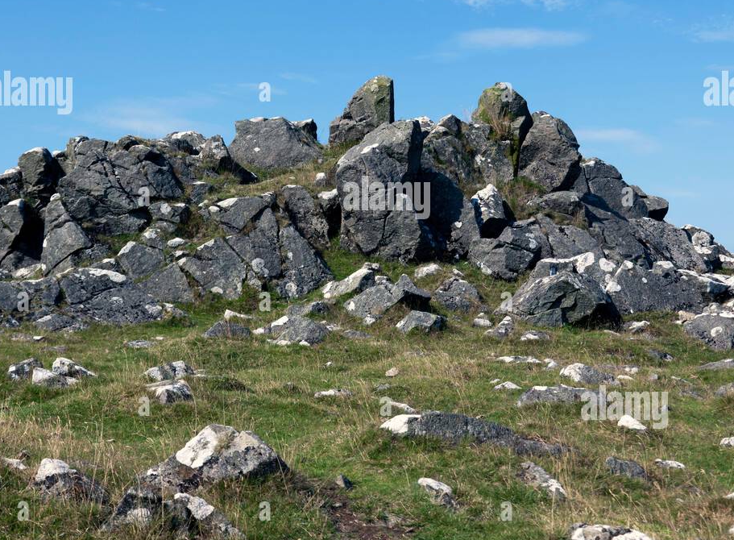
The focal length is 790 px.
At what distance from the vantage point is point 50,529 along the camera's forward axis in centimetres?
882

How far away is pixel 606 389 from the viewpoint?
59.1ft

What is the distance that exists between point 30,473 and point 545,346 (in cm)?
1702

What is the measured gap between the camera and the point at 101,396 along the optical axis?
658 inches

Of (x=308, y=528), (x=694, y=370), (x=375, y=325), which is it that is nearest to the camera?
(x=308, y=528)

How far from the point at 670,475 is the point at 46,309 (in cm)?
2346

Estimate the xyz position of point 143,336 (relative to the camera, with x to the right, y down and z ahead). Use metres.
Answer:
(-7.64, 2.26, 27.39)

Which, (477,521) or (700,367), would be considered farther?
(700,367)

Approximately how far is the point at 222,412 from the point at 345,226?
2058cm

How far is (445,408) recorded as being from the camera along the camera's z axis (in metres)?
17.0

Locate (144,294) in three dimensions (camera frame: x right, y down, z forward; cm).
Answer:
(-861, 94, 3089)

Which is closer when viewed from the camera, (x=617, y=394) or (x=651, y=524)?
(x=651, y=524)

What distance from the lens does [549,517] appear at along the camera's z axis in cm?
1009

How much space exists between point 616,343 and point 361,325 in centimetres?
836

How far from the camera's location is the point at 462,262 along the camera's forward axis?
35.4 m

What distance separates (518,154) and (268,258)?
52.8 feet

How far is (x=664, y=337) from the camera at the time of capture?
2613 centimetres

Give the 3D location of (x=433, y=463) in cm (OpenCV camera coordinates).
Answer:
(102, 298, 1231)

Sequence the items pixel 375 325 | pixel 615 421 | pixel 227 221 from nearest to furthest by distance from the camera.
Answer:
pixel 615 421, pixel 375 325, pixel 227 221

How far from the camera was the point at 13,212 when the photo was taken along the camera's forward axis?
3775 centimetres

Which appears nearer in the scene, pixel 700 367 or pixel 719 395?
pixel 719 395

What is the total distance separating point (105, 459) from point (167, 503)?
2.74m

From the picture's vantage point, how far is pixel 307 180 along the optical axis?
3877 cm
